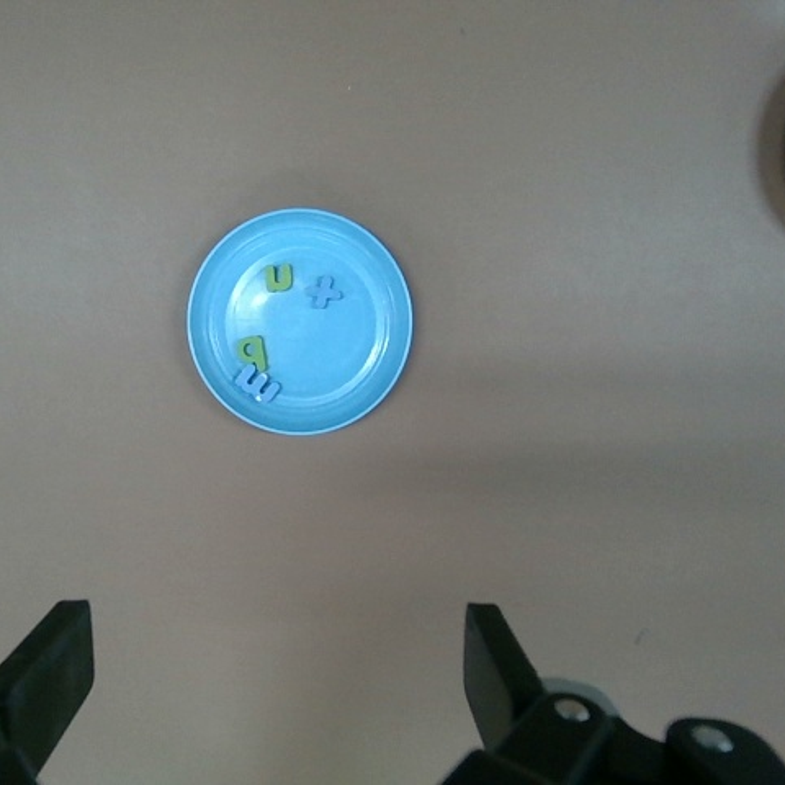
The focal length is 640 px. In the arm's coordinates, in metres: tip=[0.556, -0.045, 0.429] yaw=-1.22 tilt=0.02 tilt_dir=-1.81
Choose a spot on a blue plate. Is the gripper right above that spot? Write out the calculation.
Blue plate: pixel (354, 385)
Spot straight below the gripper: (297, 421)
Gap right in the picture ≈ 0.052 m
Gap up in the picture ≈ 0.032 m
Picture right, in the arm's axes = (cos(yaw), sin(yaw)) = (cos(-1.22), sin(-1.22)) = (0.344, -0.939)
Picture up, in the arm's axes = (-sin(yaw), cos(yaw)) = (0.939, 0.344)
Move = gap right × picture right + gap up × picture up = 0.052 × (0.344, -0.939) + 0.032 × (0.939, 0.344) = (0.048, -0.038) m
Target = tip + move = (0.556, -0.045) + (0.048, -0.038) = (0.604, -0.083) m
Length of the move = √(0.048² + (-0.038)²) = 0.061 m
Lined up (within 0.02 m)? 0.061 ≥ 0.02, so no
